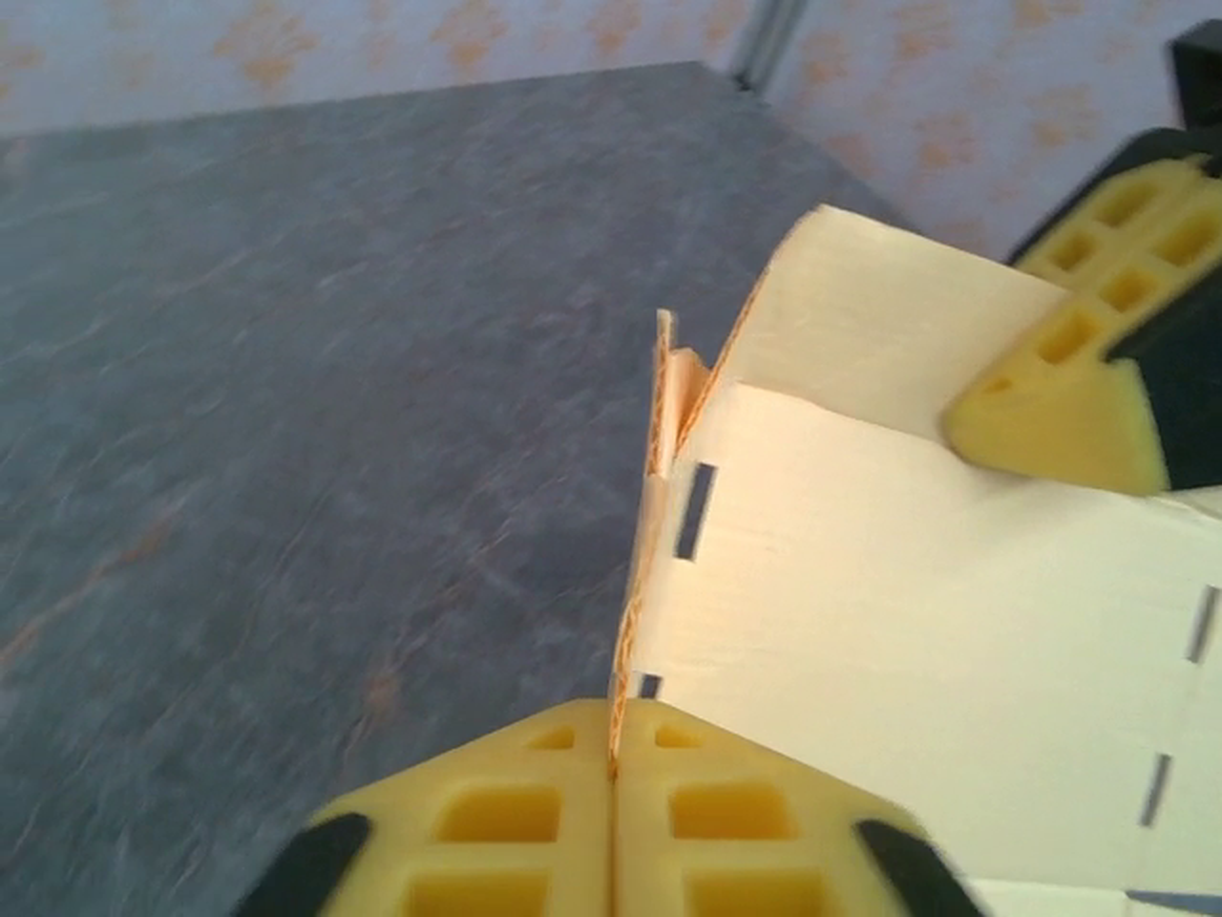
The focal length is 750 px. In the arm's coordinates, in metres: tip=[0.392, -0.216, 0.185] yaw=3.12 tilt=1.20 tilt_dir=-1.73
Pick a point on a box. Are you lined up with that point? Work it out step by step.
Box: pixel (898, 631)
Spot straight below the gripper: below the picture
Offset right in the picture ≈ 0.078 m
Offset up in the picture ≈ 0.047 m
Picture right, in the arm's axes = (cos(yaw), sin(yaw)) = (cos(3.12), sin(3.12)) = (-1.000, 0.022)
Picture up, in the arm's axes = (-sin(yaw), cos(yaw)) = (-0.022, -1.000)
Move = offset right × picture right + offset up × picture up = 0.078 × (-1.000, 0.022) + 0.047 × (-0.022, -1.000) = (-0.079, -0.045) m
Goal = tip + move = (0.392, -0.216) + (-0.079, -0.045) = (0.313, -0.261) m
Length of the move = √((-0.079)² + (-0.045)²) = 0.091 m
Lined up (within 0.02 m)? 0.091 ≥ 0.02, so no
